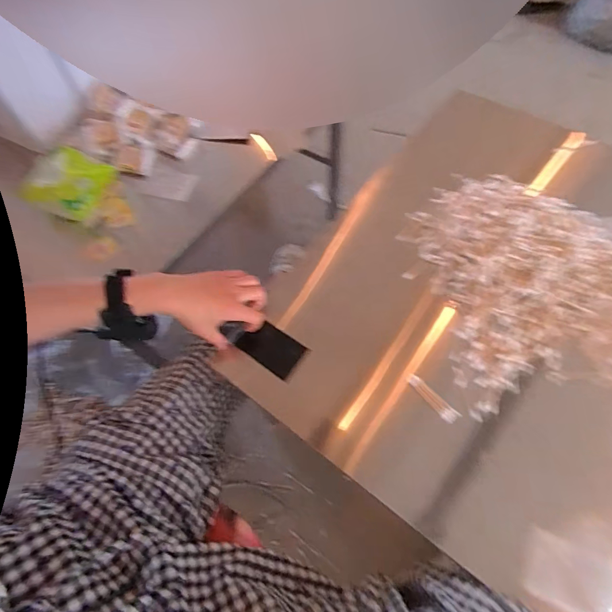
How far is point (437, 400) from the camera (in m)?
0.501
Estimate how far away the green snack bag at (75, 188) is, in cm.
70.3
